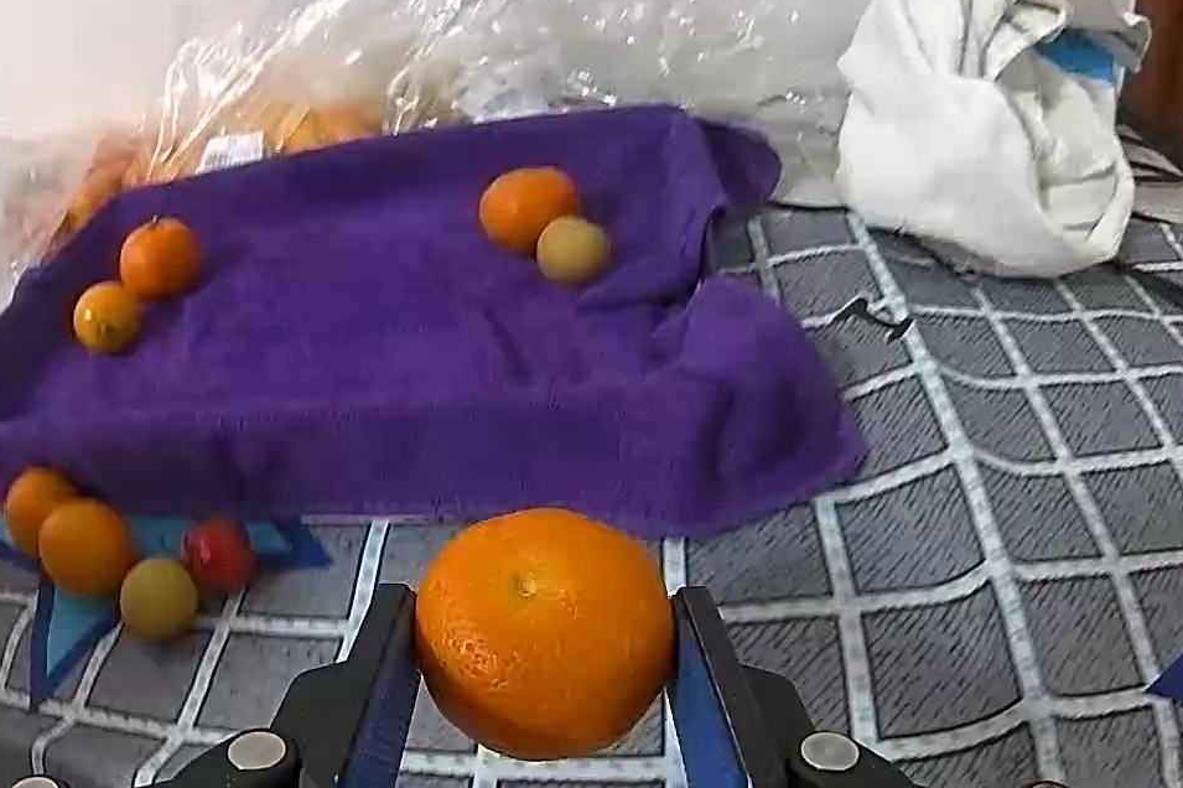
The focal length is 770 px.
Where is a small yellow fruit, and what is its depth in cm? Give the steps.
Position in the image: (572, 248)
Edge pixels: (538, 239), (608, 263)
Size in pixels = sqrt((608 - 538)**2 + (263 - 239)**2) = 74 px
Physical size ~ 2.8 cm
Distance = focal length * physical size / size in pixels = 770 * 2.8 / 74 = 29.1 cm
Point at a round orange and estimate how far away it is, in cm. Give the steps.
Position in the image: (544, 611)
Edge pixels: (416, 633), (673, 633)
Size in pixels = 673 - 416 = 257 px
Physical size ~ 3.7 cm
Distance = focal length * physical size / size in pixels = 770 * 3.7 / 257 = 11.1 cm
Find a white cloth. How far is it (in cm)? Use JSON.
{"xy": [977, 148], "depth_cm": 23.3}
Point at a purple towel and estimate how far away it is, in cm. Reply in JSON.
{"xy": [358, 354], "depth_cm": 28.1}
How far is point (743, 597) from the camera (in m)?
0.182
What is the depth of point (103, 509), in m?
0.216
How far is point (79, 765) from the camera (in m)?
0.168
